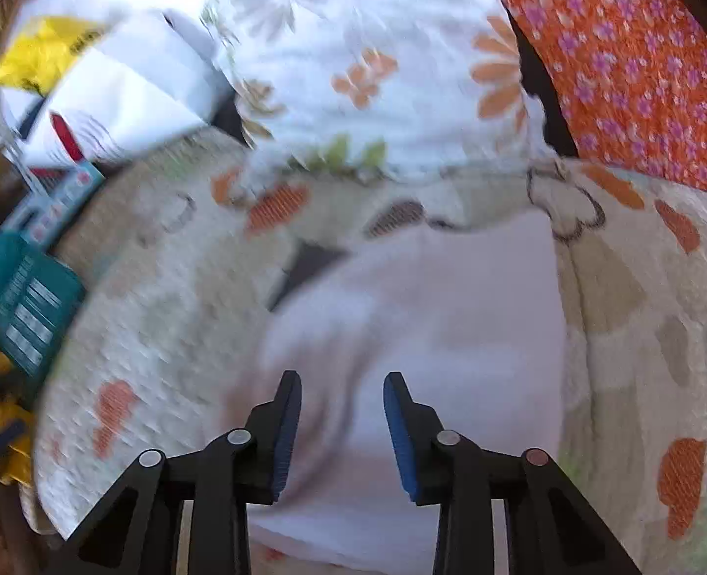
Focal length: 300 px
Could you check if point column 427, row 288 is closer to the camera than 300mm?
Yes
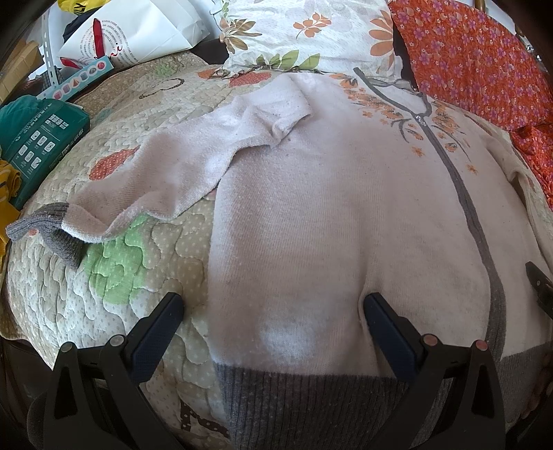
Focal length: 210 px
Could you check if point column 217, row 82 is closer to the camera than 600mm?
Yes
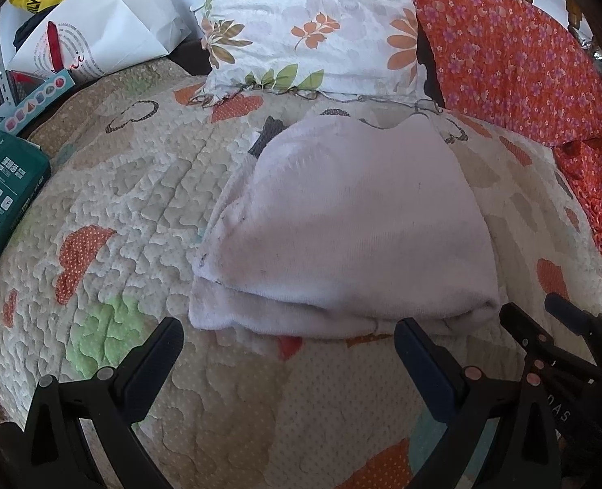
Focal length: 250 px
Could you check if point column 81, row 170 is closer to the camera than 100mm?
No
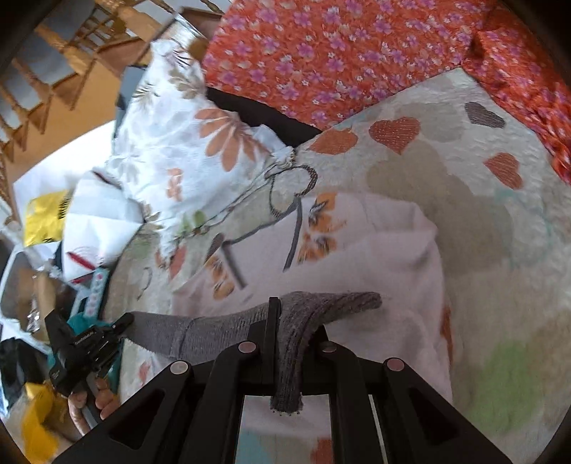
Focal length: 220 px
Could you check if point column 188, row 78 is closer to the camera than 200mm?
No
